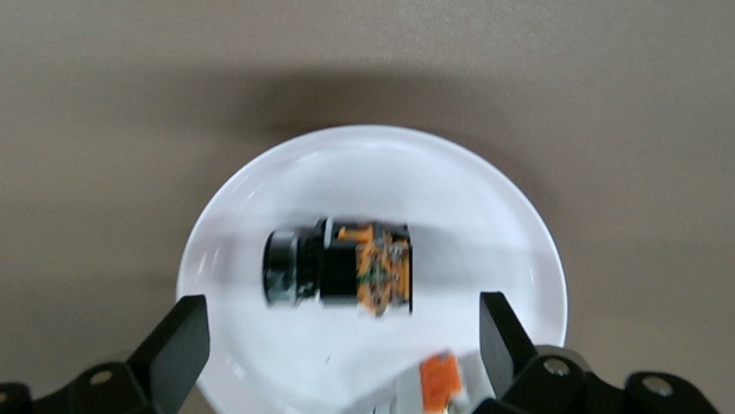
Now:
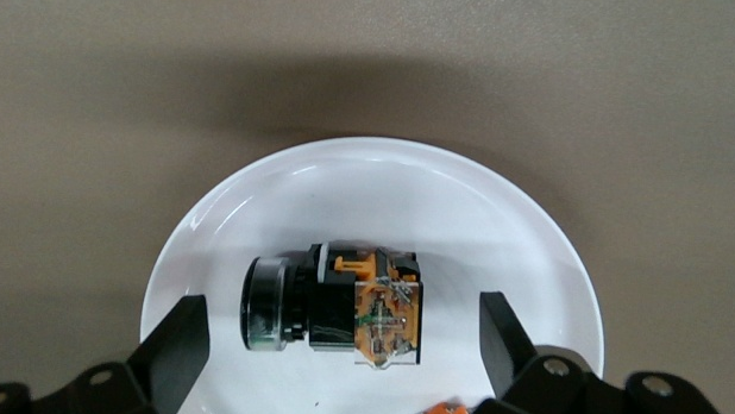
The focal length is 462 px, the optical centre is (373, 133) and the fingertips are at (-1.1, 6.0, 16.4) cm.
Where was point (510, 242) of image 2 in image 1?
[490, 216]
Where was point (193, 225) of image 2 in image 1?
[217, 207]
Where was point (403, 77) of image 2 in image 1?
[392, 79]
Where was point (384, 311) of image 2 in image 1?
[381, 269]
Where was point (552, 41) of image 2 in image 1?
[513, 40]
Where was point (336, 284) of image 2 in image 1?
[340, 249]
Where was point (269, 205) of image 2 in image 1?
[281, 187]
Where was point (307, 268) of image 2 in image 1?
[315, 236]
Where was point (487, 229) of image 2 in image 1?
[469, 204]
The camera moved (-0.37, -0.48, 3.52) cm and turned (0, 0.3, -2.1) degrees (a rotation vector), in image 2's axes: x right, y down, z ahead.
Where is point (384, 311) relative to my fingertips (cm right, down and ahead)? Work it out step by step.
Same point in image 1: (381, 269)
Lens distortion: small
Corrected for the turn = (381, 269) rotated by (0, -0.3, 2.1) degrees = (374, 269)
Parallax in y = 269 − 311 = -42 px
Pixels from centre = 269 − 133 = 136 px
Depth = (focal length × move down − pixels from centre × move ahead) / parallax = (462 × (-0.48) − 136 × 3.52) / (-42) = (-221.76 − 478.72) / (-42) = -700.48 / (-42) = 16.7 cm
Right of the camera = (x − centre x) × depth / focal length = (384 − 373) × 16.7 / 462 = 0.4 cm
Down from the camera = (y − centre y) × depth / focal length = (311 − 133) × 16.7 / 462 = 6.4 cm
Offset = (right, down, depth) − fingertips = (0.4, 6.4, 16.7) − (-1.1, 6.0, 16.4) = (1.5, 0.4, 0.3) cm
Would closing now pinch that exact spot? yes
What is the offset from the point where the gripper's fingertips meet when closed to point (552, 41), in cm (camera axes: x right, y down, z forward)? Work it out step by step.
Same point in image 1: (513, 40)
Lens distortion: small
Corrected for the turn = (513, 40) rotated by (0, -0.3, 2.1) degrees = (514, 45)
Parallax in x = 514 − 552 = -38 px
Pixels from centre = 514 − 373 = 141 px
Depth = (focal length × move right − pixels from centre × move ahead) / parallax = (462 × (-0.37) − 141 × 3.52) / (-38) = (-170.94 − 496.32) / (-38) = -667.26 / (-38) = 17.6 cm
Right of the camera = (x − centre x) × depth / focal length = (552 − 373) × 17.6 / 462 = 6.8 cm
Down from the camera = (y − centre y) × depth / focal length = (41 − 133) × 17.6 / 462 = -3.5 cm
Offset = (right, down, depth) − fingertips = (6.8, -3.5, 17.6) − (-1.1, 6.0, 16.4) = (7.9, -9.5, 1.2) cm
Would closing now pinch that exact spot? no
